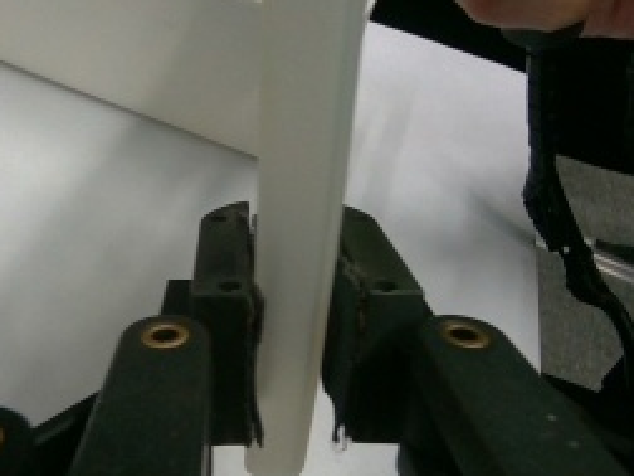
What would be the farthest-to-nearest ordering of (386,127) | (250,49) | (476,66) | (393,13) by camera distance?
(393,13)
(476,66)
(386,127)
(250,49)

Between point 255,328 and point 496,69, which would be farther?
point 496,69

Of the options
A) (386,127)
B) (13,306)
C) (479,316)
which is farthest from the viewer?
(386,127)

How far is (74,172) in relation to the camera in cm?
27.4

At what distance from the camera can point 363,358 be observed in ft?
0.27

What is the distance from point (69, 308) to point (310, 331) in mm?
173

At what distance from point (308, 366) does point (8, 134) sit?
0.874 ft

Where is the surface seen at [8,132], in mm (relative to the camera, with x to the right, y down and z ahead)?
(-171, -59, 280)

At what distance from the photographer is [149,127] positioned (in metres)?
0.31

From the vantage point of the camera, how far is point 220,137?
1.010 ft

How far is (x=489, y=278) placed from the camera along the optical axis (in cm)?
30.4

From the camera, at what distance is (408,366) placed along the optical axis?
83mm

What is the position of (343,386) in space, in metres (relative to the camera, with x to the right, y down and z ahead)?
(0.004, 0.023, 0.085)

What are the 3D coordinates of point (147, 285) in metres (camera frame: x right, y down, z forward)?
(-0.077, 0.022, 0.240)

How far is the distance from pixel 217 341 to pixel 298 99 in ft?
0.12

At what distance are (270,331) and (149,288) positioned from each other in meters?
0.17

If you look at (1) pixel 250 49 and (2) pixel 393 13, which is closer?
(1) pixel 250 49

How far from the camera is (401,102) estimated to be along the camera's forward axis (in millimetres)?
401

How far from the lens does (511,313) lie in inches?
11.44

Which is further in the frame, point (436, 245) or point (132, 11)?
point (436, 245)

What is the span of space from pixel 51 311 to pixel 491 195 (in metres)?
0.26

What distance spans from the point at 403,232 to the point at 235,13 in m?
0.14

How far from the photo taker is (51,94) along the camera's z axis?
31.0cm
